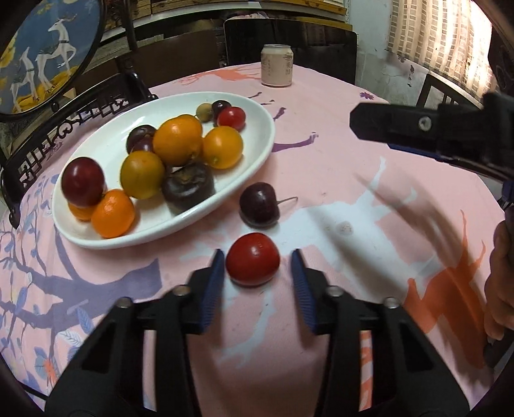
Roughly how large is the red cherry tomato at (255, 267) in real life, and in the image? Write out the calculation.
Physical span: about 3.0 cm
Edge pixels: (240, 237), (264, 284)
Span in the image = sqrt((264 - 240)^2 + (284 - 237)^2) = 53 px
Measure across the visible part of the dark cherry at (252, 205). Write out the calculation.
Physical span: about 2.6 cm
Edge pixels: (239, 205), (278, 205)
Span in the image = 278 - 239 = 39 px
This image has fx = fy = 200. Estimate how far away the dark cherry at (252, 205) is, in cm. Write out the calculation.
Depth = focal length * physical span / span in the image = 200 * 2.6 / 39 = 13.3 cm
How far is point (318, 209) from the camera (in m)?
0.153
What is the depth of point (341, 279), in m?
0.115
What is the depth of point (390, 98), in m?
1.055
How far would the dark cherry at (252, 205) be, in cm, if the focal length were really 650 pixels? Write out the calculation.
Depth = focal length * physical span / span in the image = 650 * 2.6 / 39 = 43.3 cm
